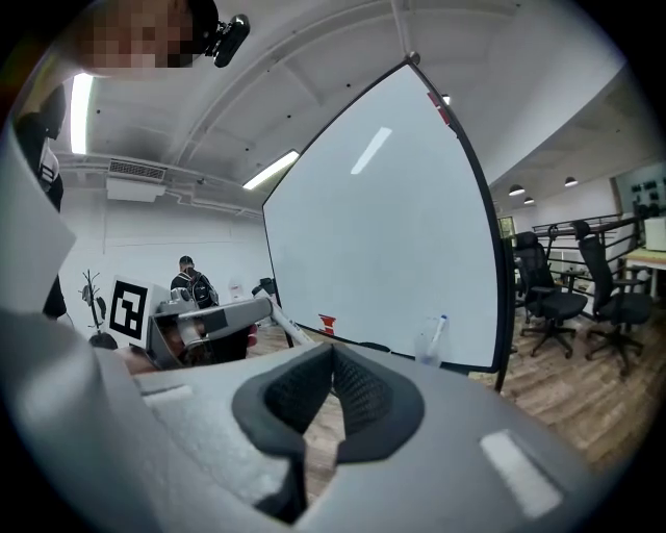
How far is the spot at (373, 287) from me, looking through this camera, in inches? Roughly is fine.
The spot at (373, 287) sits about 20 inches away.
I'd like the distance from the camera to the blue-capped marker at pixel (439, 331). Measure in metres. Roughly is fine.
0.33 metres from the camera.
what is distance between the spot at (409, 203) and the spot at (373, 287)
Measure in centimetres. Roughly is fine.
Close to 28 centimetres.
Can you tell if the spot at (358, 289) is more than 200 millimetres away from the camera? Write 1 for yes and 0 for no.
1
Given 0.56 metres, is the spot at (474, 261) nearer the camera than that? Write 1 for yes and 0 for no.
1
